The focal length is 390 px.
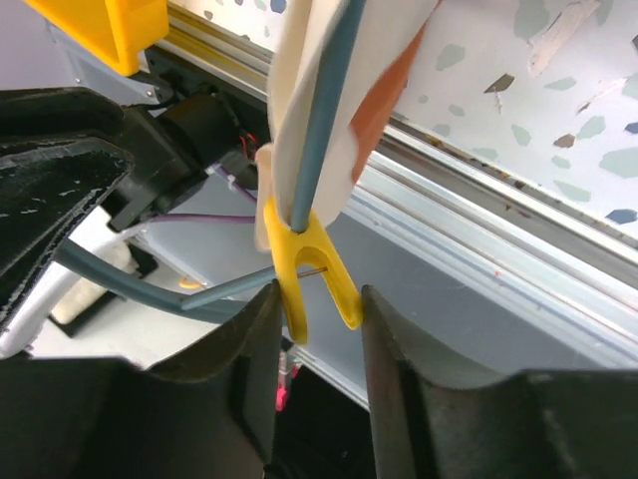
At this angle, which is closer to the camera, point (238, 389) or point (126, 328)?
point (238, 389)

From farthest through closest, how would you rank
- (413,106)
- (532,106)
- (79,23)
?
(79,23)
(413,106)
(532,106)

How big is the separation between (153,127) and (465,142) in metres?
0.235

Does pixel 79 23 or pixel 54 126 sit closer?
pixel 54 126

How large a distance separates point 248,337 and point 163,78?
0.386 m

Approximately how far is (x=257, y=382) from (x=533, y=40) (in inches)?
8.70

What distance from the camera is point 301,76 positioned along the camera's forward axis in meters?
0.110

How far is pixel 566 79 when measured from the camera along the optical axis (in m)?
0.209

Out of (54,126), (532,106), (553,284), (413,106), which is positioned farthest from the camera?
(553,284)

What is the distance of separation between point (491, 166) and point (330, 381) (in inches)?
24.69

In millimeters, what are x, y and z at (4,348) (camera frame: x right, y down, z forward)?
(-293, 94, 352)

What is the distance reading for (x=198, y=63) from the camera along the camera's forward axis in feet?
1.190

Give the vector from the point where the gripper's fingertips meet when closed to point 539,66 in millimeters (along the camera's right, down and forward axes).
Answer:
(118, -116, 63)

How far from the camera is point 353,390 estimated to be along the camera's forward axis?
0.753 metres

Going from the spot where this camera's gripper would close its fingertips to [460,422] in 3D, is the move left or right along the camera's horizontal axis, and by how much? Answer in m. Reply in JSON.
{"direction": "right", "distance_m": 0.019}

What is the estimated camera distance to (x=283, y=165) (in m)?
0.129

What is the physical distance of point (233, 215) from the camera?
21.41 inches

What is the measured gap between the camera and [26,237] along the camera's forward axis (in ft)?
0.318

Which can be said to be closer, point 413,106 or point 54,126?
point 54,126

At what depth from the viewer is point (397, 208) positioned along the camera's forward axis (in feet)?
1.149

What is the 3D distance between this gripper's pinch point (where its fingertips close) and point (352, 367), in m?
0.558

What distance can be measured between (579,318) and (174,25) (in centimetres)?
43.4

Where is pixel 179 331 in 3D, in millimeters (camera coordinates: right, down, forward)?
(-854, 501, 2271)

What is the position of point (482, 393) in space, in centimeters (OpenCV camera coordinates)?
(1.7, 1.6, 4.3)

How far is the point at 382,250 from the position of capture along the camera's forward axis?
402 mm

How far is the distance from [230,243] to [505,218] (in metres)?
0.435

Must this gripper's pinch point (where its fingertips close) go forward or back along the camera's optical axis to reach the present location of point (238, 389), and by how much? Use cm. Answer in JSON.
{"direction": "back", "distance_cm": 7.6}
